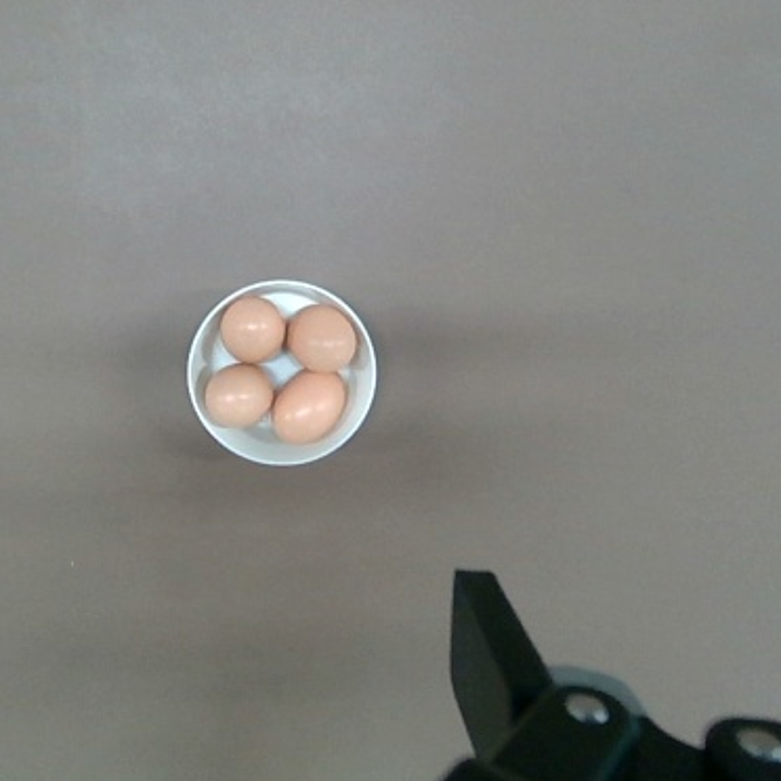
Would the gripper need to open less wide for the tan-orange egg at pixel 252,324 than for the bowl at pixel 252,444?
yes
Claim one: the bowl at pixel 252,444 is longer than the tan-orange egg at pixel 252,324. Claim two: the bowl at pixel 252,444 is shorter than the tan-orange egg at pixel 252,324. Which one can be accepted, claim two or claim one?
claim one
